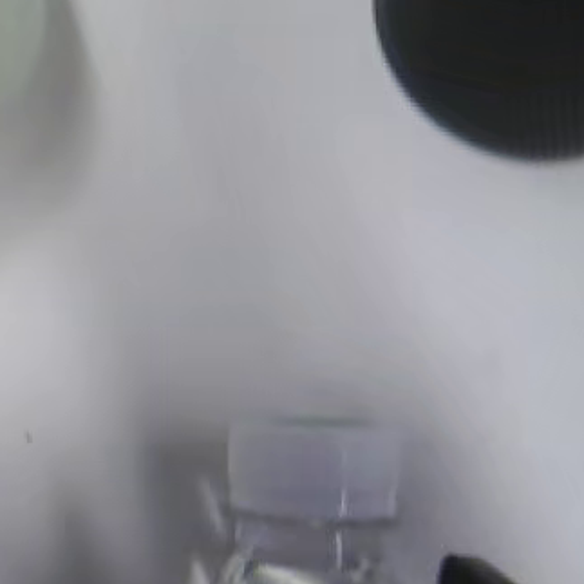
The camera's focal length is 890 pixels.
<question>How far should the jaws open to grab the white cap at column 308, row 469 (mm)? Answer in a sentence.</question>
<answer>To grasp the white cap at column 308, row 469, the gripper must open about 22 mm.</answer>
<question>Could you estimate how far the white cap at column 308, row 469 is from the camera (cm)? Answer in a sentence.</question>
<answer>The white cap at column 308, row 469 is at a depth of 20.5 cm.</answer>
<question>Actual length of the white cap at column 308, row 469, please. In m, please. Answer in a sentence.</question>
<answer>Based on the photo, the length of the white cap at column 308, row 469 is estimated at 0.040 m.</answer>
